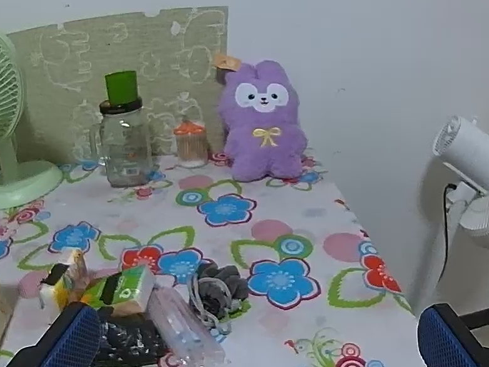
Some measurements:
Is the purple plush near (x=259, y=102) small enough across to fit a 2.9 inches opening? no
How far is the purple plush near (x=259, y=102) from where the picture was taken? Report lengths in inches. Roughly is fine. ~25 inches
